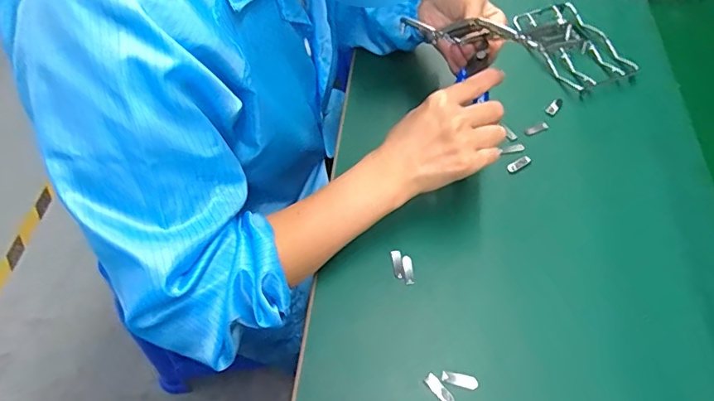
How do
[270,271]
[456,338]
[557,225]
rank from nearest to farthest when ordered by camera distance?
[270,271] → [456,338] → [557,225]

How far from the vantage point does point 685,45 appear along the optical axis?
0.642 metres

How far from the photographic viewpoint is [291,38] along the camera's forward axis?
49.1cm

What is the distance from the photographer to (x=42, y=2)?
0.324m

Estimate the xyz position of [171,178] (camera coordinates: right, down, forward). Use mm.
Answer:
(-135, -16, 363)

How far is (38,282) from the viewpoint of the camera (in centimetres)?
128.4

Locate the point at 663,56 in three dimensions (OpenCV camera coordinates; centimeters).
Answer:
(38.9, -18.2, 63.1)

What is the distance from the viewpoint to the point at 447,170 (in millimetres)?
422

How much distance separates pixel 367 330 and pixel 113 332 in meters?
1.015

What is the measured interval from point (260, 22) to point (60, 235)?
1196 millimetres

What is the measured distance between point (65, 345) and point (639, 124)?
4.206 ft

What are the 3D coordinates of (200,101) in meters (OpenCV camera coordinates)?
(-0.116, -0.073, 0.368)

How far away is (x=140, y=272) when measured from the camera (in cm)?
37.0

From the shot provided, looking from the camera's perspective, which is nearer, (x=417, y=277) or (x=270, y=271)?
(x=270, y=271)

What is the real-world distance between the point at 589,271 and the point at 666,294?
67 millimetres

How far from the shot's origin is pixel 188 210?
0.378m

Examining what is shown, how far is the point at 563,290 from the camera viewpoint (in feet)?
1.500

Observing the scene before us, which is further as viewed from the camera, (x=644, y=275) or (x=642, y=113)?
(x=642, y=113)

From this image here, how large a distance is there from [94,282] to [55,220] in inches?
11.15

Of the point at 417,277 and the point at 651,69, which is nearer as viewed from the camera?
the point at 417,277

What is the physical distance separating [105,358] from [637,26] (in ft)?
4.191

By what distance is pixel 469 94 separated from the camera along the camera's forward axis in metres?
0.436

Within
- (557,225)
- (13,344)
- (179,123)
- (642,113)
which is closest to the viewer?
(179,123)
